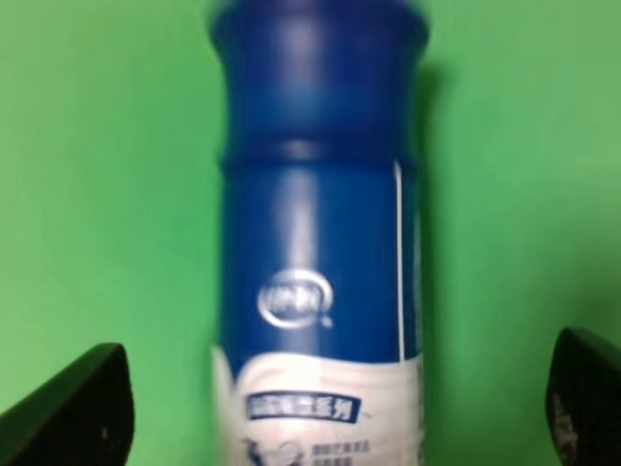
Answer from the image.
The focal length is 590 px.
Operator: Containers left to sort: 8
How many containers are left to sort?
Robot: There are 8 containers left to sort.
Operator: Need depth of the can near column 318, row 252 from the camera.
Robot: 12.2 cm
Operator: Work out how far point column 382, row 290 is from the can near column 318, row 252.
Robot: 1.6 cm
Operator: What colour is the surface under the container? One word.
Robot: Green
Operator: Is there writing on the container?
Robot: Yes, there is writing on the container.
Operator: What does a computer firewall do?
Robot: A firewall monitors network traffic and blocks connections that its rules don't allow.
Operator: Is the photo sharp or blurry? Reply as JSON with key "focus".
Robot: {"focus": "blurry"}
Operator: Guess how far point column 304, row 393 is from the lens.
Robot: 11.9 cm
